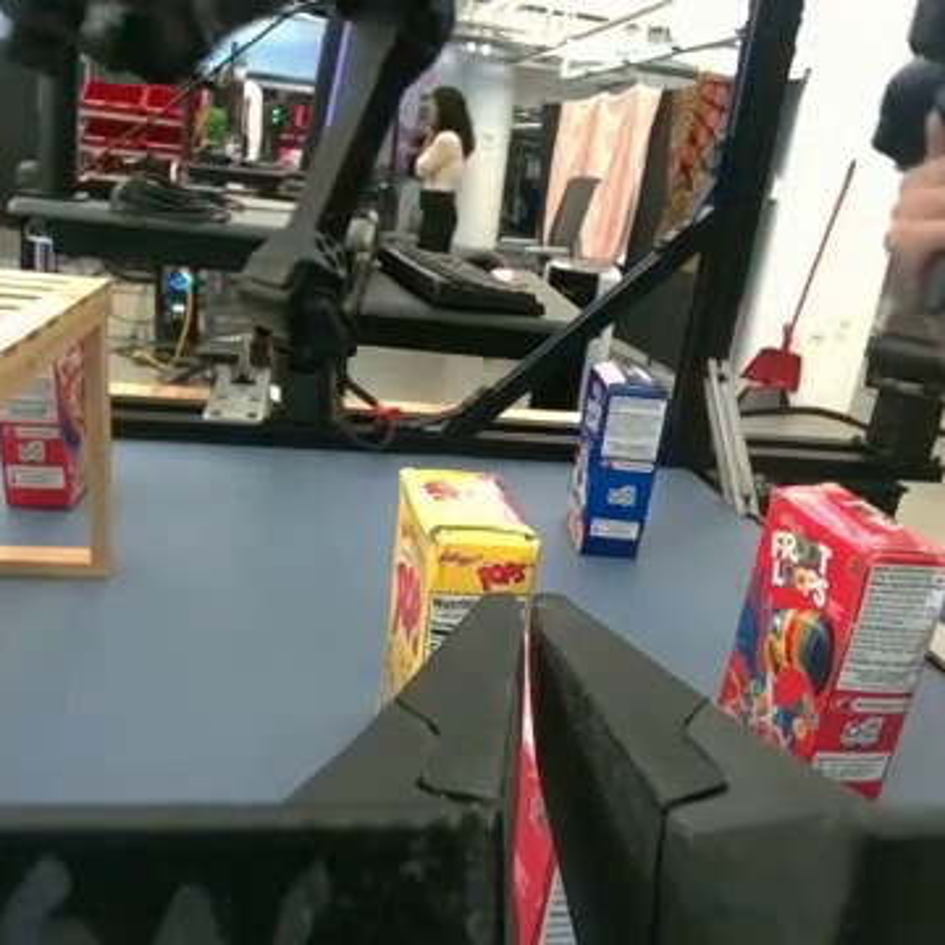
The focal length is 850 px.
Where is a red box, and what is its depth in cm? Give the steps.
Position in the image: (851, 578)
Endpoints: (746, 606), (923, 665)
Span in pixels = sqrt((923 - 746)^2 + (665 - 606)^2) = 187 px
Actual span ≈ 7.9 cm
Distance from the camera = focal length * actual span / span in pixels = 850 * 7.9 / 187 = 35.9 cm
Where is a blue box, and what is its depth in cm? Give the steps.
Position in the image: (626, 408)
Endpoints: (600, 556), (631, 367)
Span in pixels = sqrt((631 - 600)^2 + (556 - 367)^2) = 192 px
Actual span ≈ 13.6 cm
Distance from the camera = focal length * actual span / span in pixels = 850 * 13.6 / 192 = 60.2 cm
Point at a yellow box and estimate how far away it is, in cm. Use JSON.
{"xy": [468, 547], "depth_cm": 30.3}
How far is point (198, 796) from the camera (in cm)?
34.5
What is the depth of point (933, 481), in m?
0.900
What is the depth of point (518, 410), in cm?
88.0
